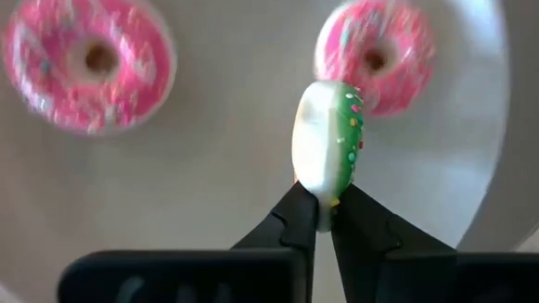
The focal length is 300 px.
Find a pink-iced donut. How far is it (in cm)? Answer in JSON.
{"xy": [374, 46], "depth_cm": 12.0}
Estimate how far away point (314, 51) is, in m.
0.131
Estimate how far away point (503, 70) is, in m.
0.161
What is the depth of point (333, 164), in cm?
8.8
